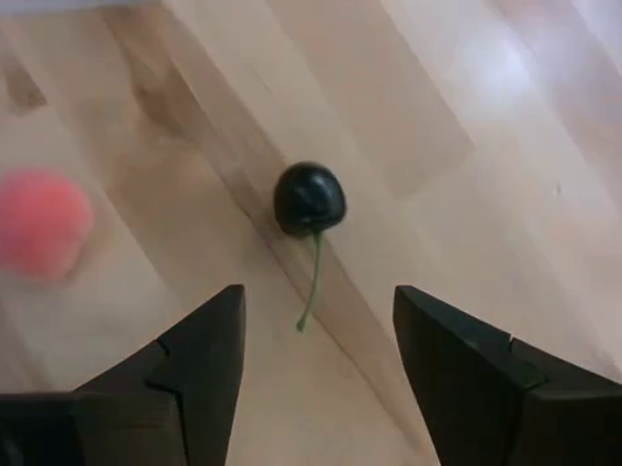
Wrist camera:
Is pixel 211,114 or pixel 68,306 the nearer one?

Pixel 68,306.

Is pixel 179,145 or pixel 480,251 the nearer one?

Pixel 179,145.

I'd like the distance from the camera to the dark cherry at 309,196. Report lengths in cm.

Approx. 14.1 cm.

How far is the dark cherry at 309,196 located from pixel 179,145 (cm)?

Approx. 5.0 cm.

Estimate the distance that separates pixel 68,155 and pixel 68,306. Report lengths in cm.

Approx. 5.0 cm.

